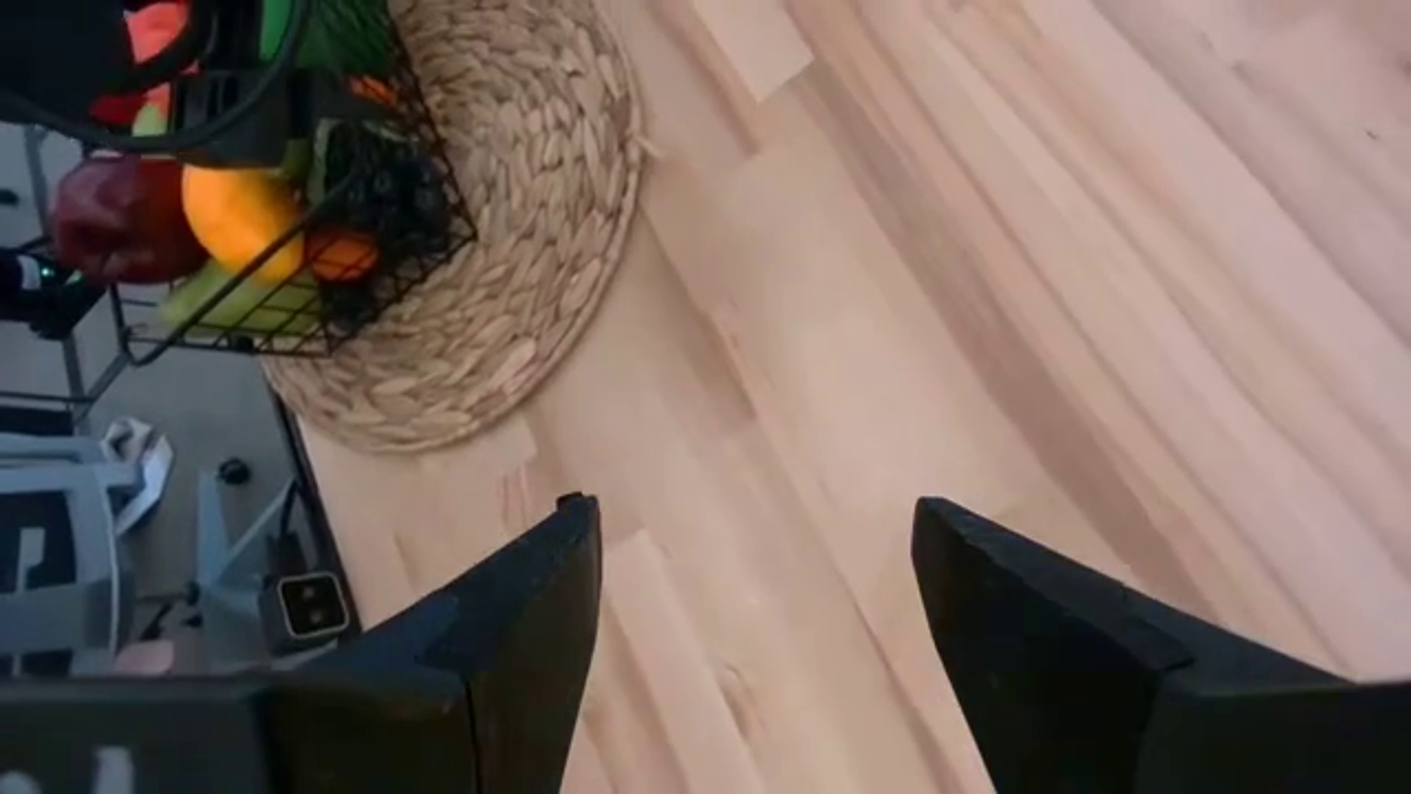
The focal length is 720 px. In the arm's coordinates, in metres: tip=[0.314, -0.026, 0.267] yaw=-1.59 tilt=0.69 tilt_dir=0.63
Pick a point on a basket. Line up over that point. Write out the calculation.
Basket: pixel (380, 230)
Spot straight below the gripper: (970, 526)
Gap right in the image ≈ -0.334 m
Gap up in the image ≈ 0.186 m
Image right, in the arm's axes = (cos(yaw), sin(yaw)) = (cos(-1.59), sin(-1.59)) = (-0.019, -1.000)
Image up, in the arm's axes = (-sin(yaw), cos(yaw)) = (1.000, -0.019)
Move = gap right × image right + gap up × image up = -0.334 × (-0.019, -1.000) + 0.186 × (1.000, -0.019) = (0.192, 0.330) m
Goal = tip + move = (0.314, -0.026) + (0.192, 0.330) = (0.506, 0.304) m
Distance to move = √(0.192² + 0.330²) = 0.382 m
Lined up before the move (within 0.02 m)? 0.382 ≥ 0.02, so no
